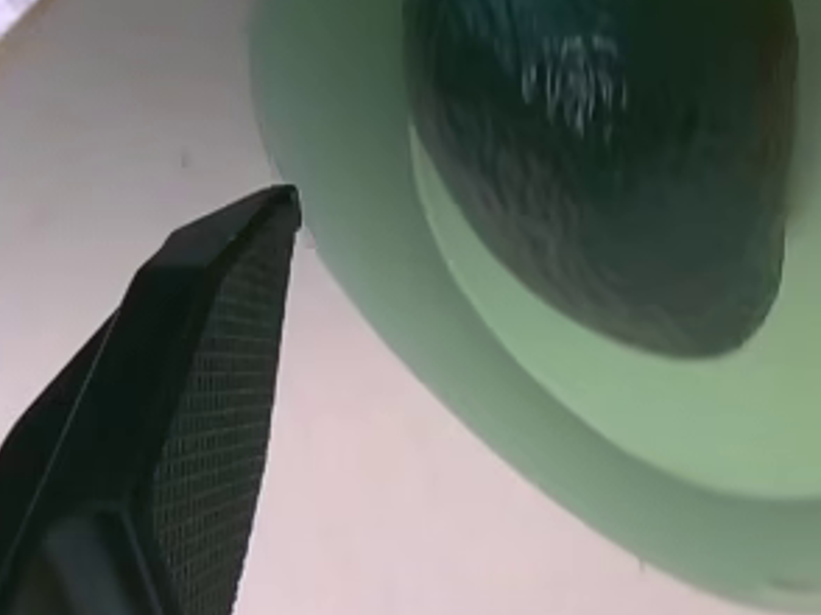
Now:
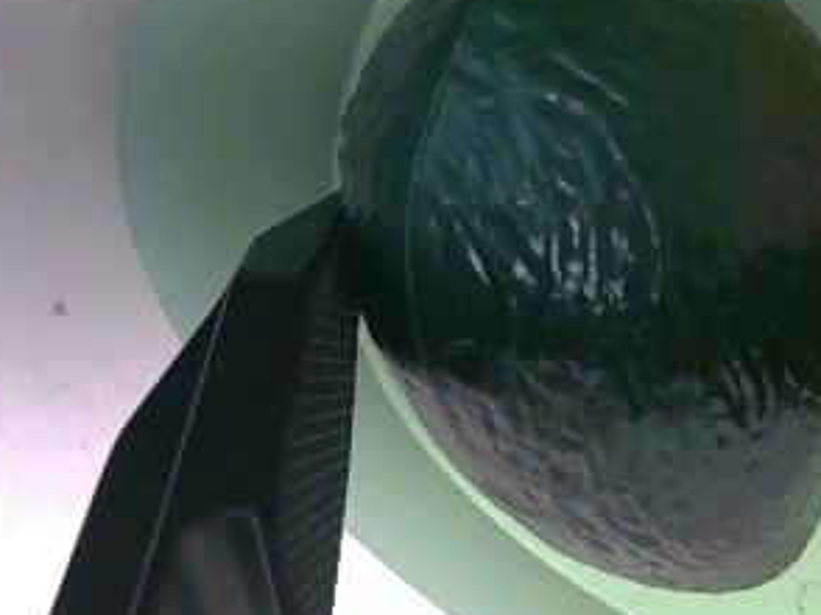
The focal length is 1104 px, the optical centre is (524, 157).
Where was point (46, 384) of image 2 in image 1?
[148, 226]
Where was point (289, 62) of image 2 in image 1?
out of view
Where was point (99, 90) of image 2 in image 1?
out of view
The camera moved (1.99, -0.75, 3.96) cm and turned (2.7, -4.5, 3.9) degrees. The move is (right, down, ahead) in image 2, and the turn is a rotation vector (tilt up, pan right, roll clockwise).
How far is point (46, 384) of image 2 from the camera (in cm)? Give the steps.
In image 1: (148, 226)
Lens distortion: small
Corrected for the turn = (148, 226) rotated by (-2.7, 4.5, -3.9) degrees = (248, 298)
Parallax in x = 248 - 46 = 202 px
Pixels from centre = 248 - 524 = -276 px
Depth = (focal length · move right - pixels from centre · move ahead) / parallax = (1104 · 1.99 - (-276) · 3.96) / 202 = (2196.96 - (-1092.96)) / 202 = 3289.92 / 202 = 16.3 cm
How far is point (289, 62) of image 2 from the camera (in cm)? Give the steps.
In image 1: out of view, so can't triangulate
Estimated depth ≈ 15.1 cm
